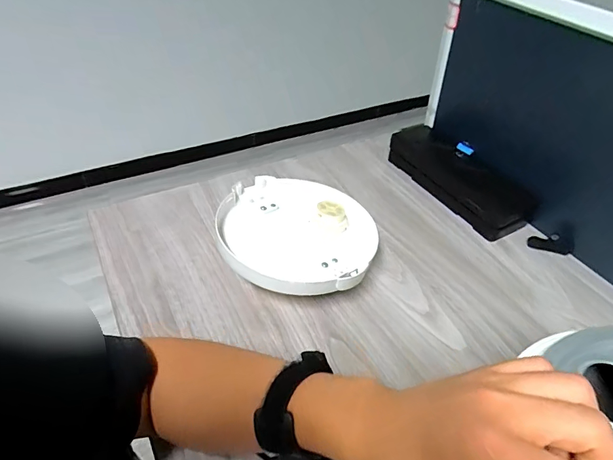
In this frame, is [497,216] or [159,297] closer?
[159,297]

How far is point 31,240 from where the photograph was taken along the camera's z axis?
1.565 m

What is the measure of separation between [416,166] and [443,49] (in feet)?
0.625

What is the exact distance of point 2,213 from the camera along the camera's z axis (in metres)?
1.647

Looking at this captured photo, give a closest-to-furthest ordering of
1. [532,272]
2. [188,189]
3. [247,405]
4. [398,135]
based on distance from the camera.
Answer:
1. [247,405]
2. [532,272]
3. [188,189]
4. [398,135]

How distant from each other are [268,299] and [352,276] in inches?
4.32

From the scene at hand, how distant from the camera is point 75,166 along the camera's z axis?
5.456ft

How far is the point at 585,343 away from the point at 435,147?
0.508m

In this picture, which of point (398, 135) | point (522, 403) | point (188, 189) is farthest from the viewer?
point (398, 135)

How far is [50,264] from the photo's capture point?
1.531m

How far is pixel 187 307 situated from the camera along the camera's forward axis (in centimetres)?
48.4

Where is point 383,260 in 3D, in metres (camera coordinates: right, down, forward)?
(0.105, 0.042, 0.557)

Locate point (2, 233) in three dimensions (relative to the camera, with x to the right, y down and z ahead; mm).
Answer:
(-1181, 14, 1581)

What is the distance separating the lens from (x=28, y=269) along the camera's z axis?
1522 millimetres

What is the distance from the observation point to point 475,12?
0.592m

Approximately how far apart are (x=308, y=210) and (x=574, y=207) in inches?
17.76

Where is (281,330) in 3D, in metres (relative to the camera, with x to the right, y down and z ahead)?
(-0.029, 0.117, 0.473)

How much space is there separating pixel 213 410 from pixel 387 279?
288 mm

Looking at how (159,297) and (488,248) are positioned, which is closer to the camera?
(159,297)

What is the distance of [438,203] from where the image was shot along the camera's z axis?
665 millimetres

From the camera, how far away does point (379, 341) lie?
1.530 ft

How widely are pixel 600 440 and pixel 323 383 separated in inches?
5.96

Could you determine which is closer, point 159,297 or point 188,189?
point 159,297
